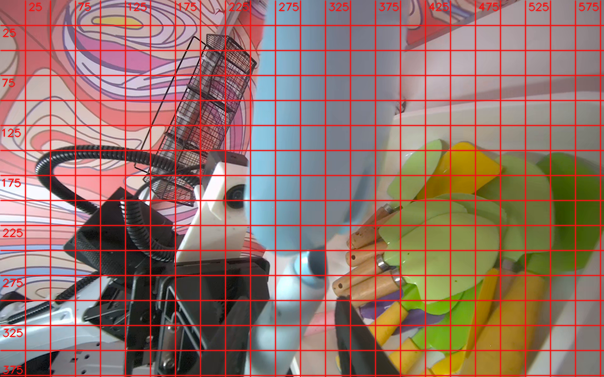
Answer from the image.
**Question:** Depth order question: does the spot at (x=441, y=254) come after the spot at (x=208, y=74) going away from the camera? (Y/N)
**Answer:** N

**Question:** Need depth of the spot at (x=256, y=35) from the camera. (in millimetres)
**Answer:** 588 mm

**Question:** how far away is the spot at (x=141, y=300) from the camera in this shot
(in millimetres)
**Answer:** 145 mm

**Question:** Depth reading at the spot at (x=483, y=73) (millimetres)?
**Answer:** 311 mm

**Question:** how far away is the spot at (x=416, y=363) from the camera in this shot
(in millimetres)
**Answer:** 217 mm

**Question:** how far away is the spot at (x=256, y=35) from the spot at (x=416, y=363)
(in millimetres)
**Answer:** 714 mm

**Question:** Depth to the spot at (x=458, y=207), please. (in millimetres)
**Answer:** 241 mm

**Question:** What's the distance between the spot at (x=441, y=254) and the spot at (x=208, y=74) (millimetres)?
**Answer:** 608 mm

